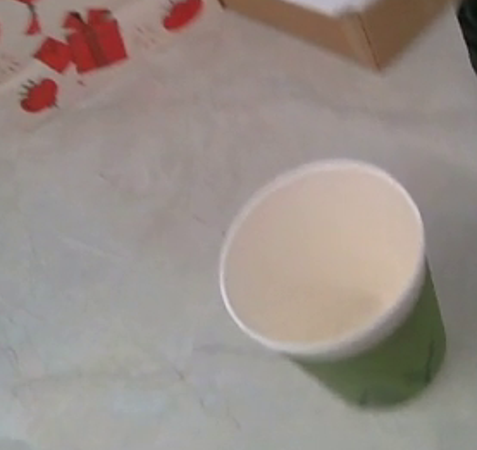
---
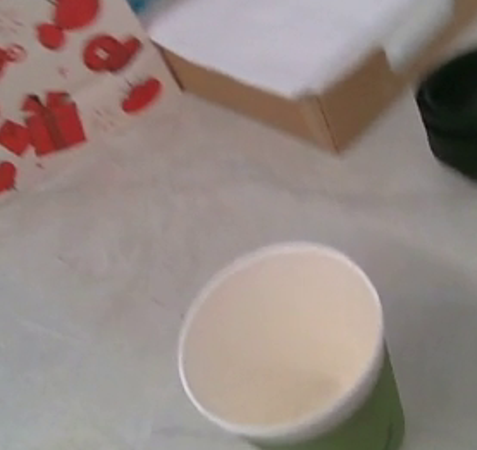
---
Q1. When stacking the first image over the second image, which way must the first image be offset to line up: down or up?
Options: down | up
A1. down

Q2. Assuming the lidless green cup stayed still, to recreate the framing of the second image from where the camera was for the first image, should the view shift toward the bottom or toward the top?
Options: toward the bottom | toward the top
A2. toward the top

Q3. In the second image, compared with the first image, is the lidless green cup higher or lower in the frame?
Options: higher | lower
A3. lower

